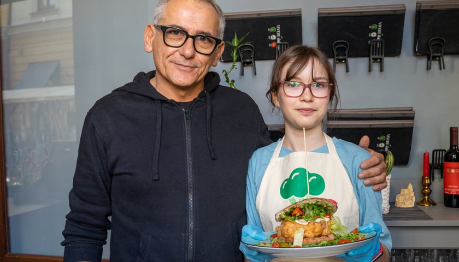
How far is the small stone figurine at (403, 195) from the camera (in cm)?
239.6
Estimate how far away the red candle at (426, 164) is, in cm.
242.2
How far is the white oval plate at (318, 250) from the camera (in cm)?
110.1
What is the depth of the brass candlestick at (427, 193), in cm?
244.7
